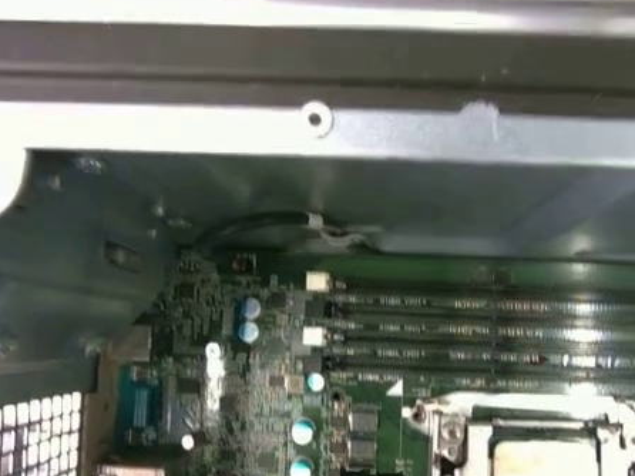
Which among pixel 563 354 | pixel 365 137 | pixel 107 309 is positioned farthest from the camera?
pixel 563 354

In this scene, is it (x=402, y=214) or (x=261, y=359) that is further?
(x=261, y=359)

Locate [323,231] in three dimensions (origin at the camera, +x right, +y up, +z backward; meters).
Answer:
(0.002, 0.002, -0.202)

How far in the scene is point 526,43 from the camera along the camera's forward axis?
0.262ft

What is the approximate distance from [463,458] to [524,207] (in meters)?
0.108

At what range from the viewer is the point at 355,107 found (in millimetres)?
82

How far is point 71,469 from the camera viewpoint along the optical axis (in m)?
0.184

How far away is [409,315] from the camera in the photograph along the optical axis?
0.735 feet

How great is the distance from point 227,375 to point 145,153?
158 millimetres

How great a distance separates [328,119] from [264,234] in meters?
0.131

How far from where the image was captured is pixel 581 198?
0.141 m

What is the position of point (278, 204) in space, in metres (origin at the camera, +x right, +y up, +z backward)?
(-0.012, 0.010, -0.171)

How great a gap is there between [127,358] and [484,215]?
13.5cm

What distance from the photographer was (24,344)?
12.8cm

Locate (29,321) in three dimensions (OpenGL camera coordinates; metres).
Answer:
(-0.063, -0.018, -0.124)

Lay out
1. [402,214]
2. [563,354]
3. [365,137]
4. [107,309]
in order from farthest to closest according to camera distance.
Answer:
1. [563,354]
2. [402,214]
3. [107,309]
4. [365,137]

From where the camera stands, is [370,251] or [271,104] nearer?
[271,104]

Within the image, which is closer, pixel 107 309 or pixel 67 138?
pixel 67 138

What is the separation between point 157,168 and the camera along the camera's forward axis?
0.138 meters

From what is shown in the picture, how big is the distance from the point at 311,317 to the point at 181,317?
57 mm

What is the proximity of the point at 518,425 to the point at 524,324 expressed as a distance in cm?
4.0

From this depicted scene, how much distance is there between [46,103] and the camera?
0.085 m

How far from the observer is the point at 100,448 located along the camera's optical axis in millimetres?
202
